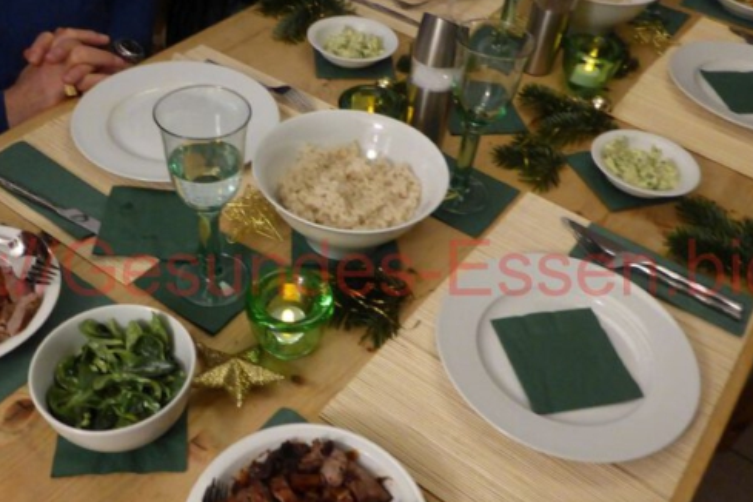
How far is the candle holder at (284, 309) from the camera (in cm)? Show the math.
Opposite edges: (289, 268), (289, 361)
Real size ≈ 9.5 cm
Apparent size = 361 - 268 = 93 px
Focal length ≈ 740 px
Distance from the camera = focal length * real size / apparent size = 740 * 9.5 / 93 = 75.6 cm
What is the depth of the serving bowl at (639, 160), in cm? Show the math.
Opposite edges: (590, 150), (701, 180)
Real size ≈ 15.3 cm
Apparent size = sqrt((701 - 590)^2 + (180 - 150)^2) = 115 px
Distance from the camera = focal length * real size / apparent size = 740 * 15.3 / 115 = 98.5 cm
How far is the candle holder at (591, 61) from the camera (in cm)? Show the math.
Opposite edges: (589, 33), (589, 97)
Real size ≈ 10.0 cm
Apparent size = 97 - 33 = 64 px
Distance from the camera = focal length * real size / apparent size = 740 * 10.0 / 64 = 115.6 cm
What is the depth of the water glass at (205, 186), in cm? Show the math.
Opposite edges: (201, 84), (201, 304)
Real size ≈ 22.1 cm
Apparent size = 304 - 84 = 220 px
Distance from the camera = focal length * real size / apparent size = 740 * 22.1 / 220 = 74.3 cm
